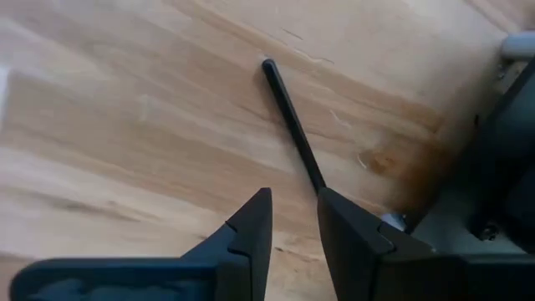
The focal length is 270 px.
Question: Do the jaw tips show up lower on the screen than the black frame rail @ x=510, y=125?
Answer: Yep.

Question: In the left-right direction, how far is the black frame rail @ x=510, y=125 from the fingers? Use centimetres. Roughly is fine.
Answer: right by 9

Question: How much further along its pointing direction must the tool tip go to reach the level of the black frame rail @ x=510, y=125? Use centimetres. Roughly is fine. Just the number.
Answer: 2

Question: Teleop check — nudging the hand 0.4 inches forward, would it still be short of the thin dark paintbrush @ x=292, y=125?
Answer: Yep.

